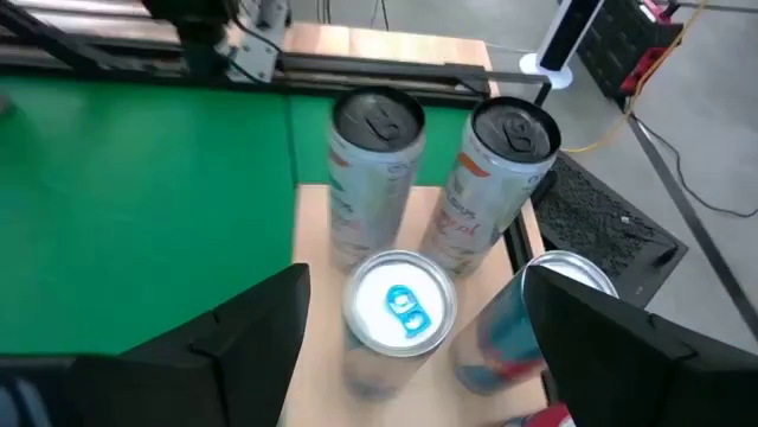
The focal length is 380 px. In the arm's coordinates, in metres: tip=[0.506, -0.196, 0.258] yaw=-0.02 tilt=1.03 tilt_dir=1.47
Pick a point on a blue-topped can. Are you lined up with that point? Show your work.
Blue-topped can: at (398, 303)
Going straight down, the gripper lands at: (382, 362)
Offset right in the picture ≈ 0.007 m
Offset up in the picture ≈ 0.026 m
Picture right, in the arm's axes = (cos(yaw), sin(yaw)) = (cos(-0.02), sin(-0.02)) = (1.000, -0.020)
Picture up, in the arm's axes = (-sin(yaw), cos(yaw)) = (0.020, 1.000)
Move = offset right × picture right + offset up × picture up = 0.007 × (1.000, -0.020) + 0.026 × (0.020, 1.000) = (0.008, 0.026) m
New position = tip + move = (0.506, -0.196) + (0.008, 0.026) = (0.514, -0.170) m
Distance to move = √(0.008² + 0.026²) = 0.027 m
Lined up (within 0.02 m)? 0.027 ≥ 0.02, so no
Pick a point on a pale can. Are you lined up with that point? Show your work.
Pale can: at (377, 113)
Going straight down, the gripper lands at: (382, 362)
Offset right in the picture ≈ -0.009 m
Offset up in the picture ≈ 0.132 m
Picture right, in the arm's axes = (cos(yaw), sin(yaw)) = (cos(-0.02), sin(-0.02)) = (1.000, -0.020)
Picture up, in the arm's axes = (-sin(yaw), cos(yaw)) = (0.020, 1.000)
Move = offset right × picture right + offset up × picture up = -0.009 × (1.000, -0.020) + 0.132 × (0.020, 1.000) = (-0.006, 0.132) m
New position = tip + move = (0.506, -0.196) + (-0.006, 0.132) = (0.500, -0.064) m
Distance to move = √((-0.006)² + 0.132²) = 0.132 m
Lined up (within 0.02 m)? 0.132 ≥ 0.02, so no
